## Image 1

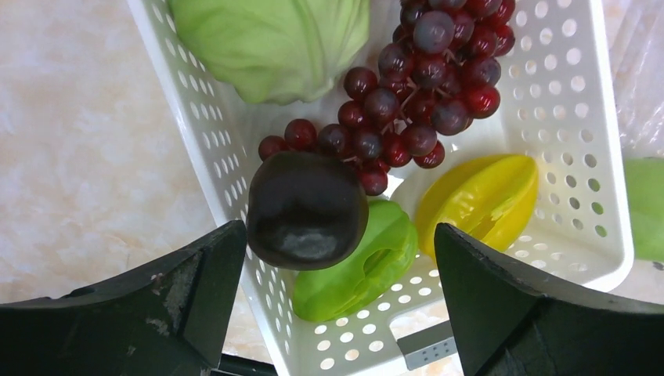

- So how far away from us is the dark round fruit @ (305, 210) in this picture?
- 15.1 centimeters
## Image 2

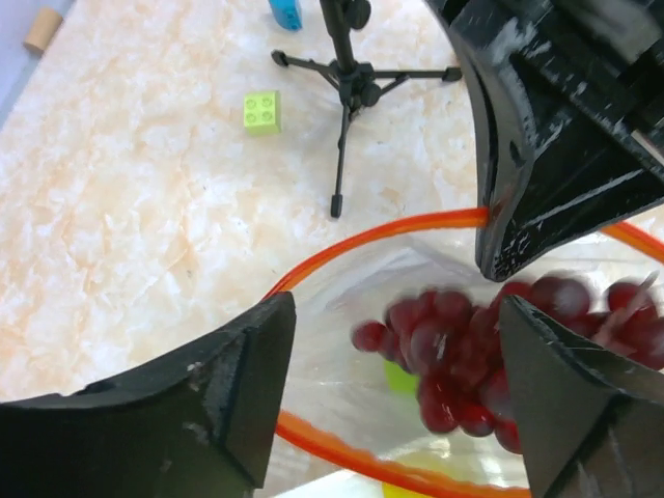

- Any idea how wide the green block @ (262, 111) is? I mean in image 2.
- 3.7 centimeters
